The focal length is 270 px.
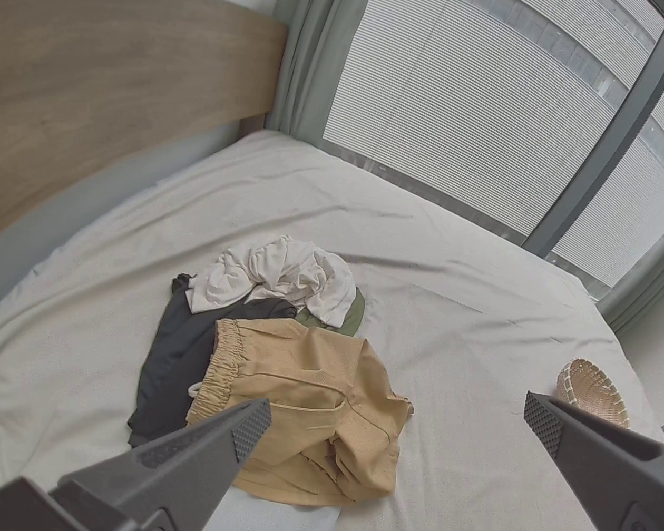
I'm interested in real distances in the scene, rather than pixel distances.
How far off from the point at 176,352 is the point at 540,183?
5.409ft

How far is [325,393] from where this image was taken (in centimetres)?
28.3

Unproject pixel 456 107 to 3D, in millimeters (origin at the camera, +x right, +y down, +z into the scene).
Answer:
(551, -748, 1077)

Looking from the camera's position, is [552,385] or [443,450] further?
[552,385]

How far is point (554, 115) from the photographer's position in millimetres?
949

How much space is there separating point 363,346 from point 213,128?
90.6 cm

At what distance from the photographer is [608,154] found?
858mm

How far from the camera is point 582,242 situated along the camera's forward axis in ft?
3.77

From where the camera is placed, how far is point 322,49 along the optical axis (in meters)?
0.94

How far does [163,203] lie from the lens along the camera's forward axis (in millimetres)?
618

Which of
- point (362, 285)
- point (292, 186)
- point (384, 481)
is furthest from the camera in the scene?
point (292, 186)

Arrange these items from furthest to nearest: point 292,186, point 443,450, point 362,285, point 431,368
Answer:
point 292,186
point 362,285
point 431,368
point 443,450

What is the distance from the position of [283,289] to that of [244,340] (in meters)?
0.17

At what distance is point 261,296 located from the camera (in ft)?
1.59

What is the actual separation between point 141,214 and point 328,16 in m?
0.98

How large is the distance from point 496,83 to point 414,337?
121.4cm

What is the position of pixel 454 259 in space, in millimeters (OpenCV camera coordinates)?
(417, -21, 874)

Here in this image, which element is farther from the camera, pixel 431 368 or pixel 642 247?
pixel 642 247

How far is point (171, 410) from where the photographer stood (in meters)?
0.30

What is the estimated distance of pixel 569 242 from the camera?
3.861ft

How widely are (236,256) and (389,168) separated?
1.04 meters

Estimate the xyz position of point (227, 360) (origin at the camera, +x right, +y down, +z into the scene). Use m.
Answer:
(-0.114, 0.099, 0.282)

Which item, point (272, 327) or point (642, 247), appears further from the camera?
point (642, 247)
